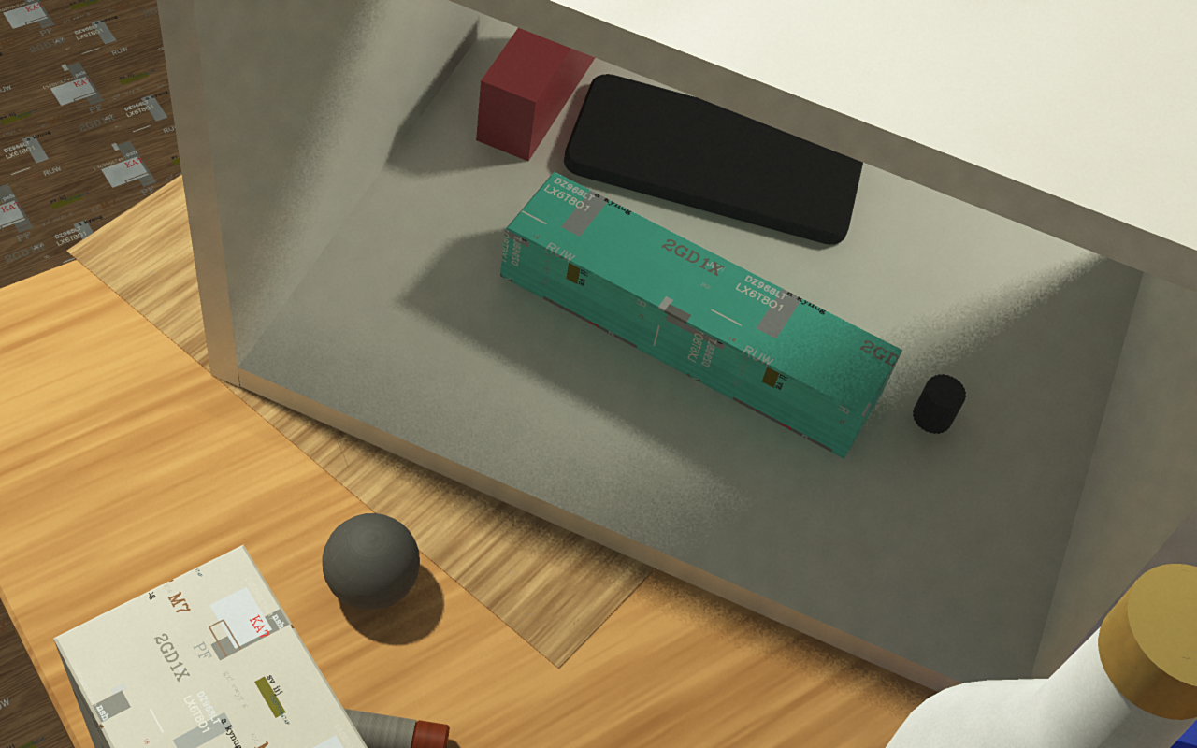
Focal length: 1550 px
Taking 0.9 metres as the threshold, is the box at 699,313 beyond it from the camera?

no

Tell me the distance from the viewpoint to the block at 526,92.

0.752 metres

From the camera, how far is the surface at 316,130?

0.666 metres

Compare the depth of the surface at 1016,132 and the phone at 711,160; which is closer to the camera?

the surface at 1016,132

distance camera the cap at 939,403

0.698 metres

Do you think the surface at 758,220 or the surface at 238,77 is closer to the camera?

the surface at 238,77

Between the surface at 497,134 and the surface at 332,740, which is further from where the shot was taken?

the surface at 497,134

